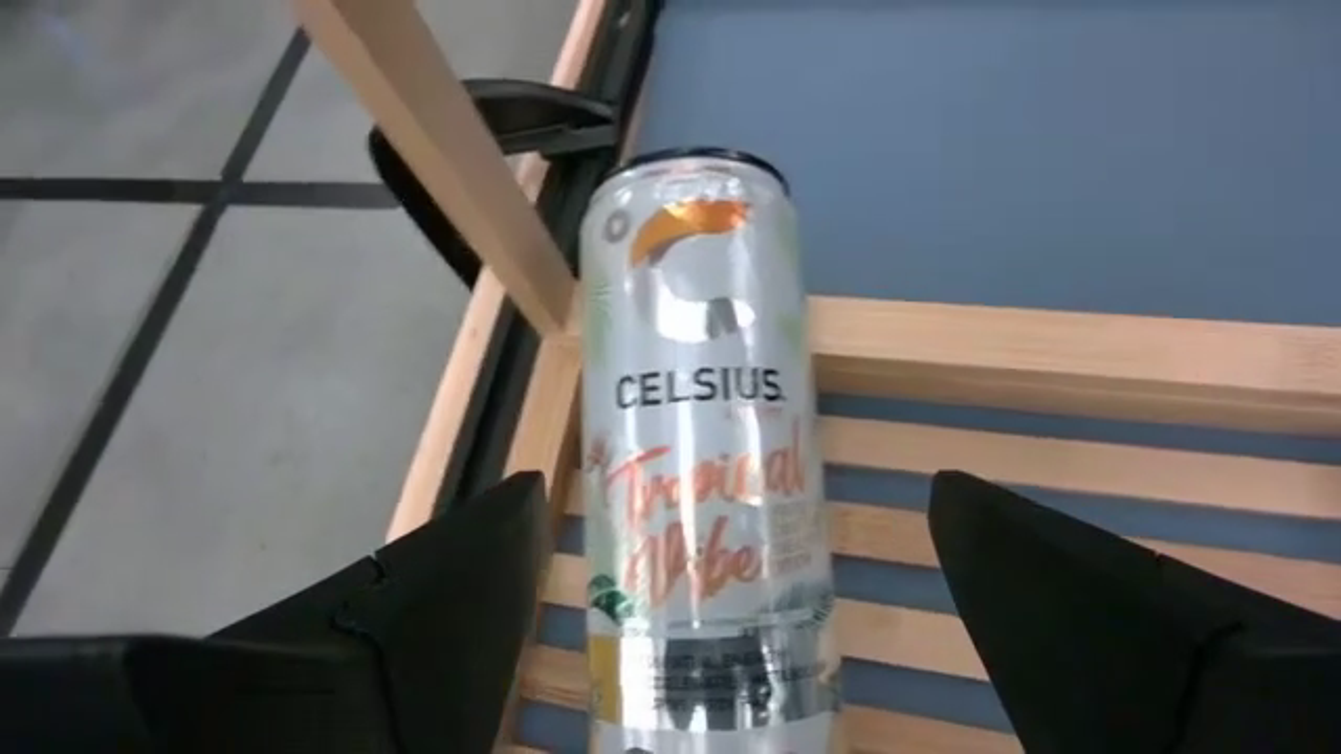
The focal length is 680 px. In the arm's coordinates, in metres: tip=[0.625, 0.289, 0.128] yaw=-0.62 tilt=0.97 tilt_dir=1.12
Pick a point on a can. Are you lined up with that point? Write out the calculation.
Can: pixel (709, 562)
Where the gripper would land, going straight down: (764, 565)
Gap right in the image ≈ -0.011 m
Gap up in the image ≈ 0.000 m
Image right, in the arm's axes = (cos(yaw), sin(yaw)) = (cos(-0.62), sin(-0.62)) = (0.814, -0.581)
Image up, in the arm's axes = (-sin(yaw), cos(yaw)) = (0.581, 0.814)
Move = gap right * image right + gap up * image up = -0.011 * (0.814, -0.581) + 0.000 * (0.581, 0.814) = (-0.009, 0.006) m
Target = tip + move = (0.625, 0.289) + (-0.009, 0.006) = (0.616, 0.295) m
Distance to move = sqrt((-0.009)^2 + 0.006^2) = 0.011 m
Lined up (within 0.02 m)? 0.011 < 0.02, so yes
